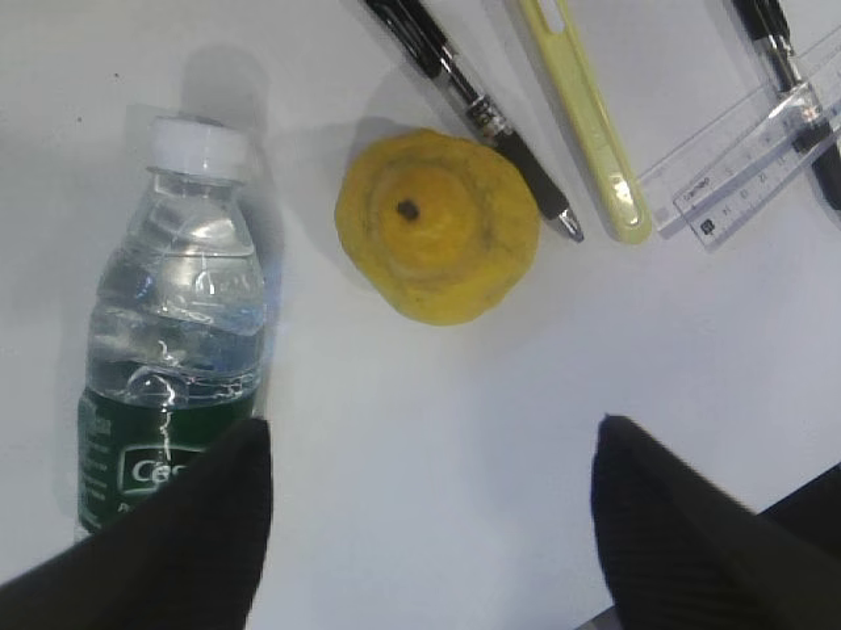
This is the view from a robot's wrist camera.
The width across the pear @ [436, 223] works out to 6.5 centimetres.
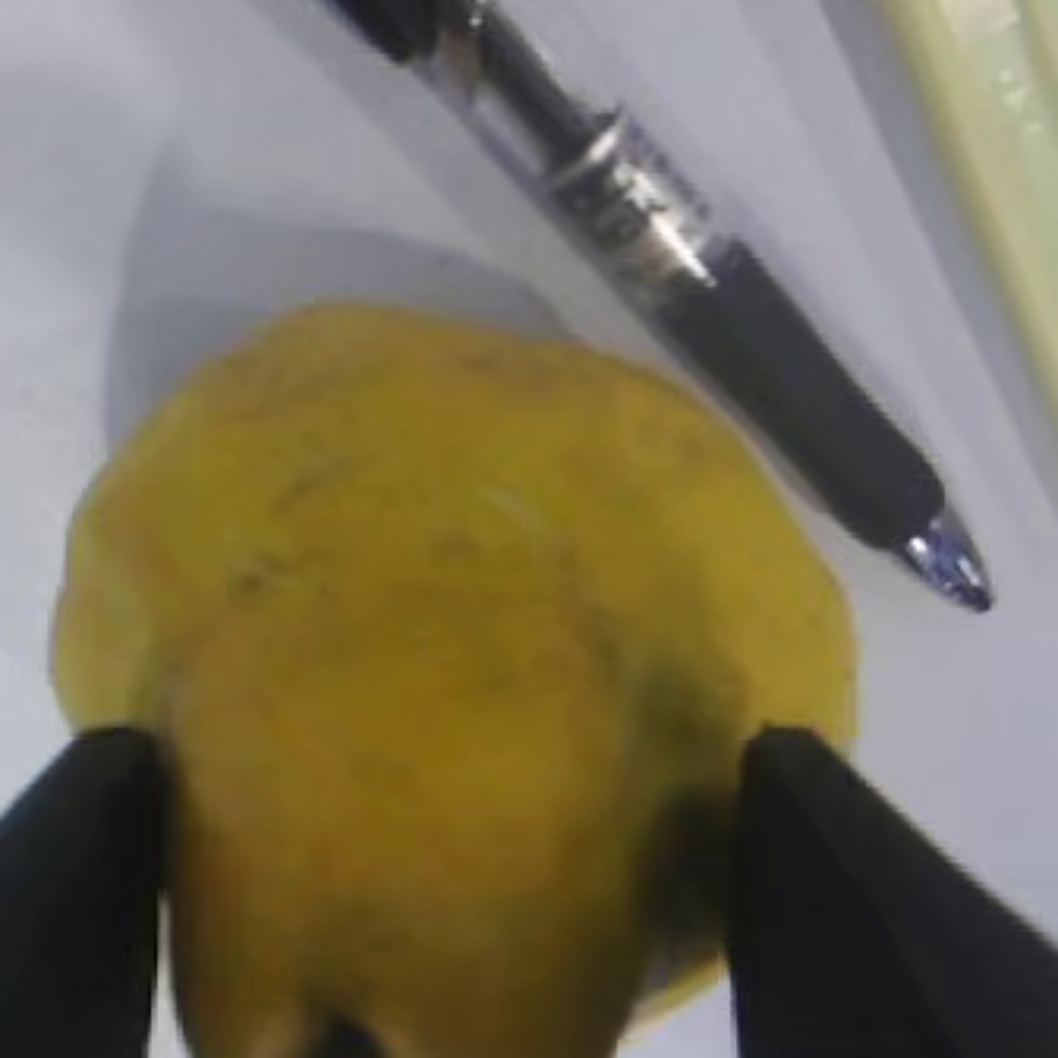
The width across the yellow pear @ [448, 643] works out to 6.5 centimetres.
